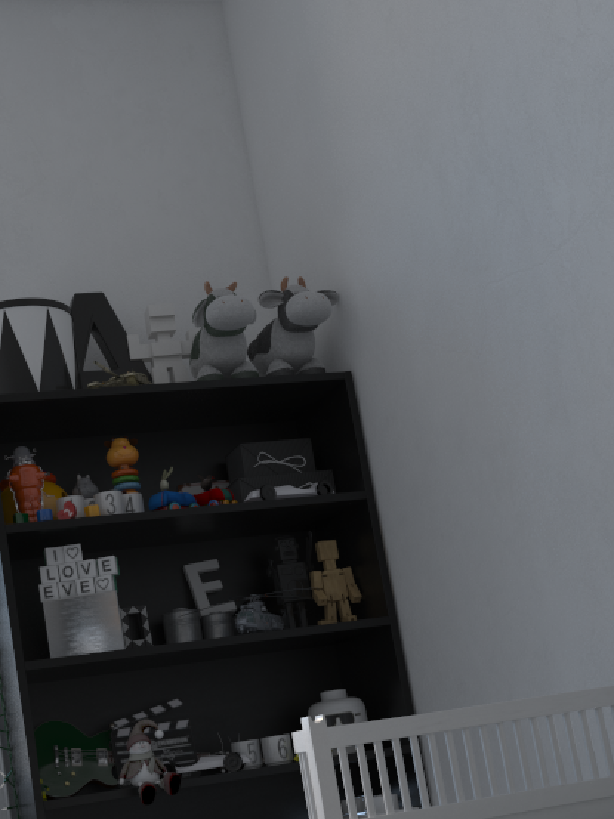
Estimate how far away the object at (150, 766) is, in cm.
286.1
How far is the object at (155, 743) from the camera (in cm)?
314.6
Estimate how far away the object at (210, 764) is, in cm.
301.1
